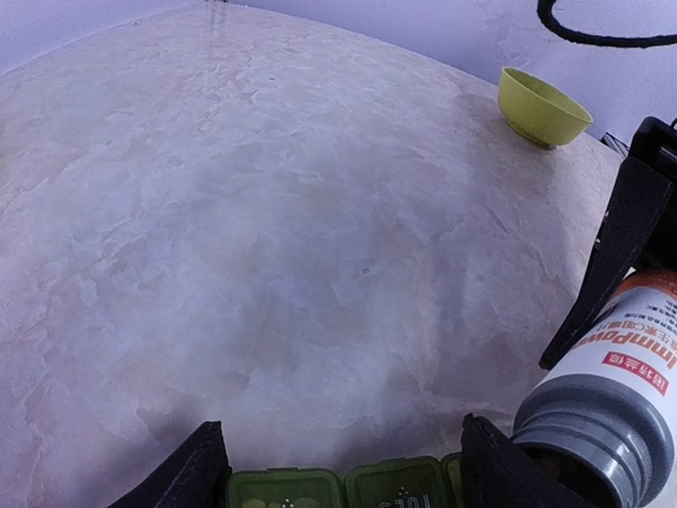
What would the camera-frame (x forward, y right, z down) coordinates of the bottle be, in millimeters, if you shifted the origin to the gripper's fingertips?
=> -29, 58, -12
